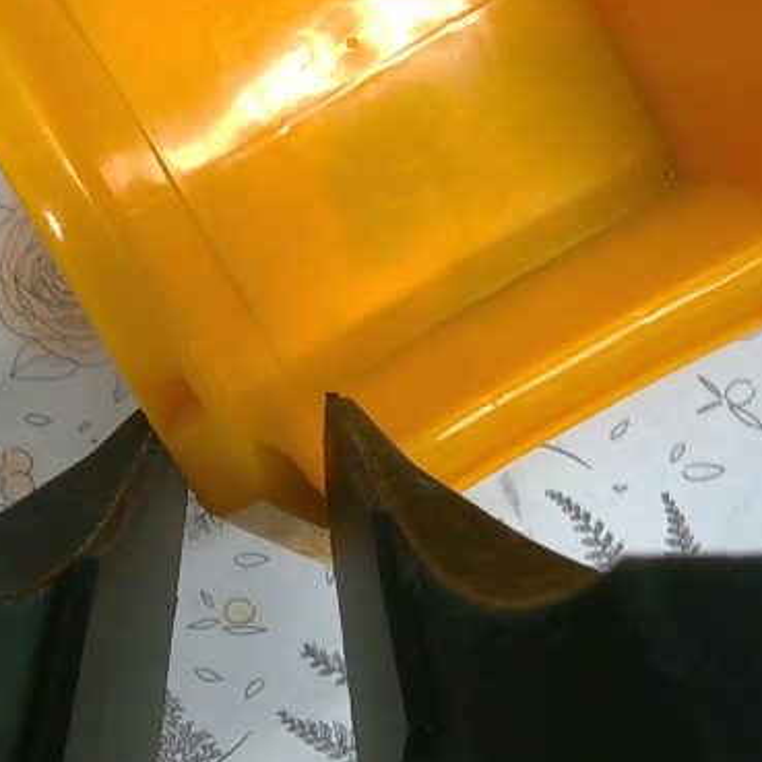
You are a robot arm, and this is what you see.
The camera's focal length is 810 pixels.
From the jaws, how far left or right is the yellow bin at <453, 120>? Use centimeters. 4.2cm to the right
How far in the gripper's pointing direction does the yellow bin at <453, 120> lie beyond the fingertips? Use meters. 0.065m
